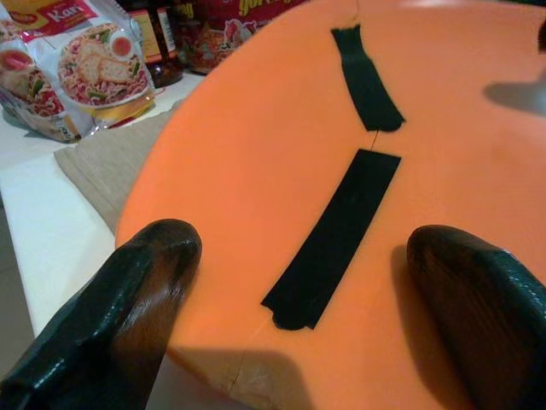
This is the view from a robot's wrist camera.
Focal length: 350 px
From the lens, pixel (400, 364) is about 0.083 metres away.
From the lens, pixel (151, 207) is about 0.122 metres away.
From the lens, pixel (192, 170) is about 0.133 metres away.
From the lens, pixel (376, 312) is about 0.094 metres away.
